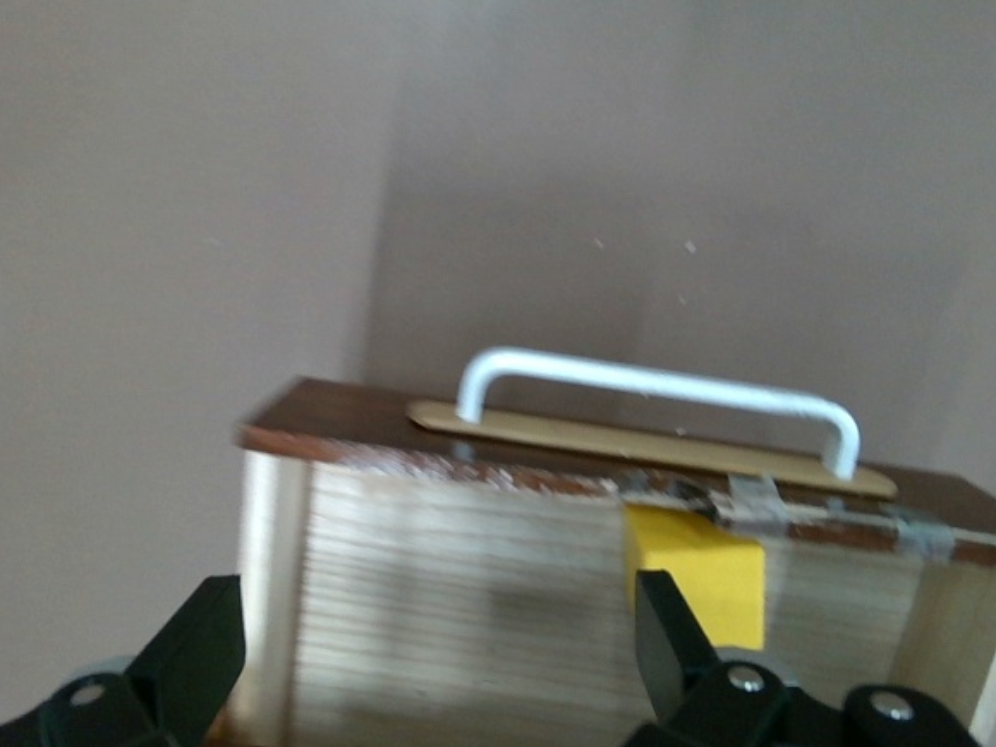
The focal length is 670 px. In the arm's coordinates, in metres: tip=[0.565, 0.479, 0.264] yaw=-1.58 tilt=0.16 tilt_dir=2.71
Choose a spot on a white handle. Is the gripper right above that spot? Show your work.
White handle: pixel (502, 361)
Going straight down, the gripper lands at: (469, 439)
Error right in the image ≈ 0.012 m
Error up in the image ≈ 0.023 m
Image right, in the arm's axes = (cos(yaw), sin(yaw)) = (cos(-1.58), sin(-1.58)) = (-0.009, -1.000)
Image up, in the arm's axes = (-sin(yaw), cos(yaw)) = (1.000, -0.009)
Move = error right × image right + error up × image up = 0.012 × (-0.009, -1.000) + 0.023 × (1.000, -0.009) = (0.023, -0.012) m
New position = tip + move = (0.565, 0.479) + (0.023, -0.012) = (0.588, 0.467) m
Distance to move = √(0.023² + (-0.012)²) = 0.026 m
Lined up (within 0.02 m)? 0.026 ≥ 0.02, so no
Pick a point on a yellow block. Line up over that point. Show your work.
Yellow block: pixel (715, 567)
Going straight down, the gripper lands at: (469, 439)
Error right in the image ≈ 0.095 m
Error up in the image ≈ -0.052 m
Image right, in the arm's axes = (cos(yaw), sin(yaw)) = (cos(-1.58), sin(-1.58)) = (-0.009, -1.000)
Image up, in the arm's axes = (-sin(yaw), cos(yaw)) = (1.000, -0.009)
Move = error right × image right + error up × image up = 0.095 × (-0.009, -1.000) + (-0.052) × (1.000, -0.009) = (-0.053, -0.095) m
New position = tip + move = (0.565, 0.479) + (-0.053, -0.095) = (0.512, 0.384) m
Distance to move = √((-0.053)² + (-0.095)²) = 0.109 m
Lined up before moving (within 0.02 m)? 0.109 ≥ 0.02, so no
